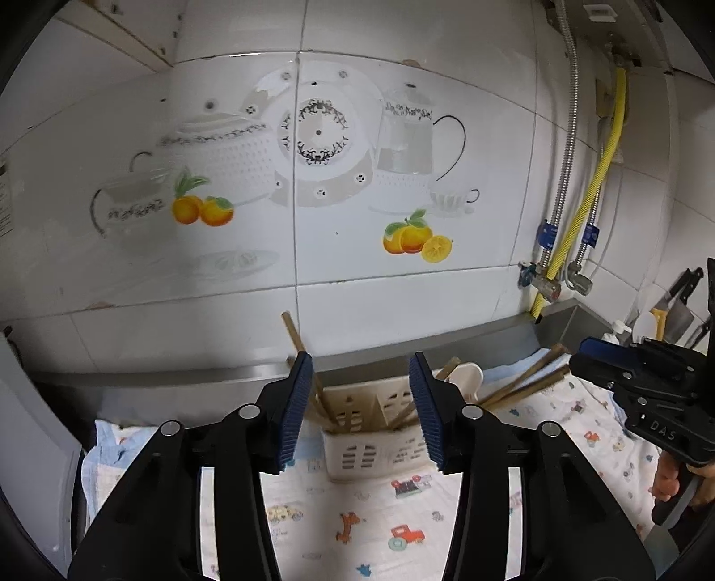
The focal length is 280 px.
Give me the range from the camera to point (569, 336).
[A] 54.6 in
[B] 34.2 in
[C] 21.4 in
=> [C]
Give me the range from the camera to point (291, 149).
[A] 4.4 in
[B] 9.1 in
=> [B]
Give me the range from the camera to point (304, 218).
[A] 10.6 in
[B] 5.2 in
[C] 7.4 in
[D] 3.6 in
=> [A]
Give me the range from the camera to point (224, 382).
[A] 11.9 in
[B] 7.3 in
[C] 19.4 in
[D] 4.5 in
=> [A]
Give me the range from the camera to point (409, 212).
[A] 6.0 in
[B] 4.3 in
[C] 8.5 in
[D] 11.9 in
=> [D]
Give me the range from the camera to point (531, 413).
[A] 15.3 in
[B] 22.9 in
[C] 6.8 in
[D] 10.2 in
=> [A]
